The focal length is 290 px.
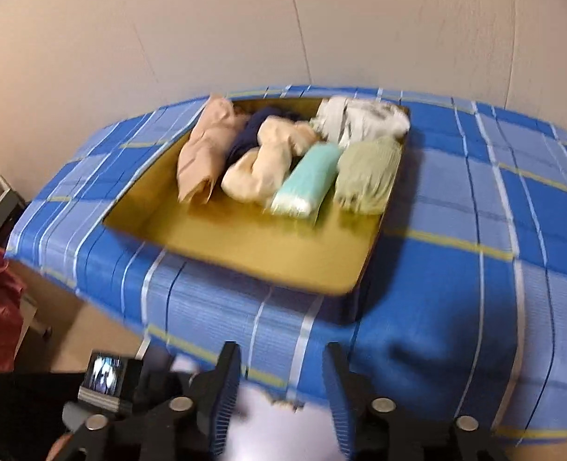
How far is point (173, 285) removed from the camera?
252 millimetres

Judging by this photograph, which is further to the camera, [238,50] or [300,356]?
[238,50]

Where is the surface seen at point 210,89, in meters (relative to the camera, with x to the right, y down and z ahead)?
(-0.170, -0.341, 0.609)

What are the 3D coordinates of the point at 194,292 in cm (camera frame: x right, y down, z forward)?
(-8.0, 5.4, 24.2)

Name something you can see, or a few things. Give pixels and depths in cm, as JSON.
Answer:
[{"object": "beige roll", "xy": [208, 154], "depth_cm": 31.3}, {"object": "shallow gold tray", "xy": [236, 238], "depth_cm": 28.3}, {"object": "blue checked cloth", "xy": [515, 238], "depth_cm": 21.9}, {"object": "olive roll", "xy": [368, 172], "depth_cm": 23.5}, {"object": "mint roll", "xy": [310, 177], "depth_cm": 26.9}]

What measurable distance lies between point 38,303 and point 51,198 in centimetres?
74.7

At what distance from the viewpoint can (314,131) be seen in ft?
1.066

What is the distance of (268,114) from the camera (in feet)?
1.239

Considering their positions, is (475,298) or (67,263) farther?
(67,263)

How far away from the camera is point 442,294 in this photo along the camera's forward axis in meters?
0.197

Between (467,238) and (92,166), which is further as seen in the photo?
(92,166)

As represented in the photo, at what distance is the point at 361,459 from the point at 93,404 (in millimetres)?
341

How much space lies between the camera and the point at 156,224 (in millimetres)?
324

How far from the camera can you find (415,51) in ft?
1.326

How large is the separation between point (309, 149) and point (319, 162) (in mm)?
37

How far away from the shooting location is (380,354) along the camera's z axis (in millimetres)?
181

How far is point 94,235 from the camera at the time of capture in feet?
1.107

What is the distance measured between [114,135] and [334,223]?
2.141ft
